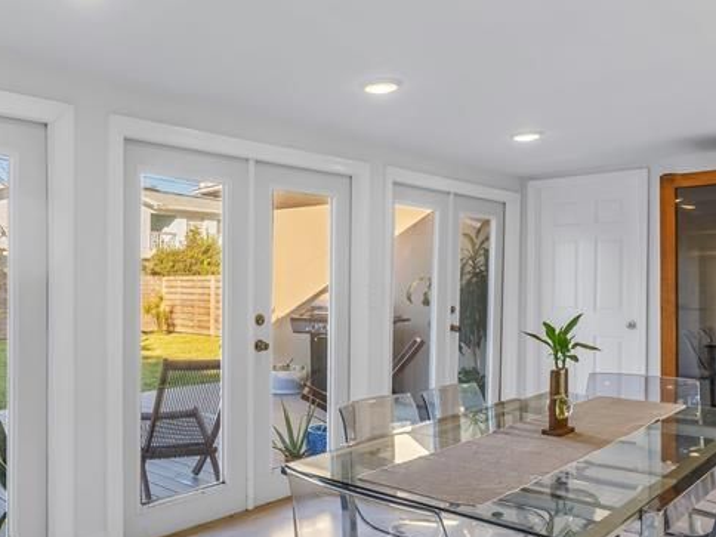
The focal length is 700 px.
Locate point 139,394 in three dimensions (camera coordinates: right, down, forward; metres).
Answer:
(-1.05, 0.60, 3.19)

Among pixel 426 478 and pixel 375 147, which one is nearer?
pixel 426 478

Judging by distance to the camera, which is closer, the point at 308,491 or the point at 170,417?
the point at 308,491

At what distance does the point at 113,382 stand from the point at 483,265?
3439mm

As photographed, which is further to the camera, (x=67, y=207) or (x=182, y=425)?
(x=182, y=425)

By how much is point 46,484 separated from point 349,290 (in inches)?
86.8

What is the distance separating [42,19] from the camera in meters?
2.32

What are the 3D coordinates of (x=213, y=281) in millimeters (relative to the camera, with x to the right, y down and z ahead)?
(-768, 72, 3620)

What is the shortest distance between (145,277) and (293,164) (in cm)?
118

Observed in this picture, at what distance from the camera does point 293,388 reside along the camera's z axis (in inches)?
160

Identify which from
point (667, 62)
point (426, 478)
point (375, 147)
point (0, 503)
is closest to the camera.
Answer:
point (426, 478)

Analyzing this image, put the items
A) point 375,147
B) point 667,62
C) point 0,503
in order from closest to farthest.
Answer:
point 0,503, point 667,62, point 375,147

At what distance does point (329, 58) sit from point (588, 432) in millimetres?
1730

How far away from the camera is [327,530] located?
2596 mm

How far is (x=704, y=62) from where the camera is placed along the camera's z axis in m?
3.28

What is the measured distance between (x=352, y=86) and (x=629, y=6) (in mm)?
1156

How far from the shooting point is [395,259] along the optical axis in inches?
190

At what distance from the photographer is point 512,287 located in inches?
231

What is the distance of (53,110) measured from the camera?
9.15ft

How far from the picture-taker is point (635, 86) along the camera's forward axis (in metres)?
3.57

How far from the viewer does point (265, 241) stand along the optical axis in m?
3.89

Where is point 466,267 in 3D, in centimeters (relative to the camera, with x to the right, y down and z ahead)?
(76, 1, 551)

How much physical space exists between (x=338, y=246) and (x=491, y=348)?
6.45 feet
